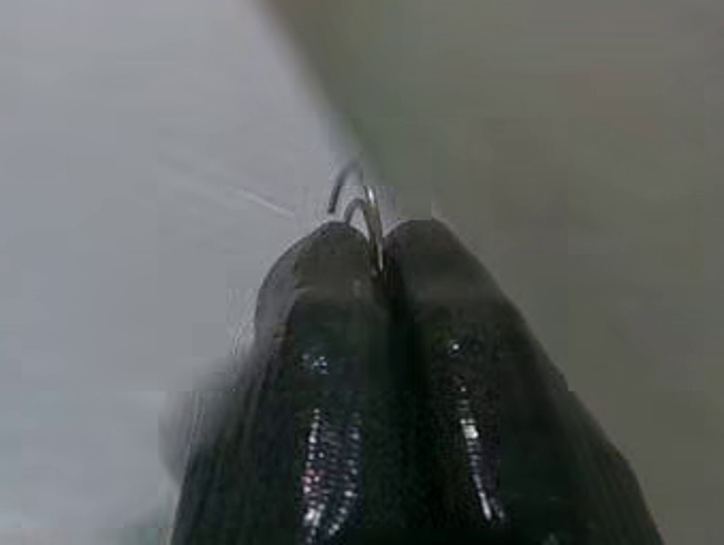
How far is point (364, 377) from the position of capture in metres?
0.07

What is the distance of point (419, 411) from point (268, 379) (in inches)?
0.47

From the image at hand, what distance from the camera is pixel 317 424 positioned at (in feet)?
0.20

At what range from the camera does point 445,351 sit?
0.228 feet

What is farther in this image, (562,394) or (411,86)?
(411,86)

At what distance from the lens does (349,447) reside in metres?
0.06

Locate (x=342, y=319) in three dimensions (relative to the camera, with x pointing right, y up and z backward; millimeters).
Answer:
(-2, -4, -71)

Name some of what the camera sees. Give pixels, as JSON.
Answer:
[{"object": "keys", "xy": [357, 197]}]

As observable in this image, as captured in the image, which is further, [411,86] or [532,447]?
[411,86]

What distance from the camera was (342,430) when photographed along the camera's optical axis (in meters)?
0.06

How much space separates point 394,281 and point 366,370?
17 millimetres

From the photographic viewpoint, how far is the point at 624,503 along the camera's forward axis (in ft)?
0.21

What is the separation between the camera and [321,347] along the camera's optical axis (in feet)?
0.22

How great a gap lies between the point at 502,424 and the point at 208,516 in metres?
0.02

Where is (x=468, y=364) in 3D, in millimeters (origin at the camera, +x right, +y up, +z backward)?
(8, -7, -68)

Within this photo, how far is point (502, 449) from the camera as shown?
0.06 meters
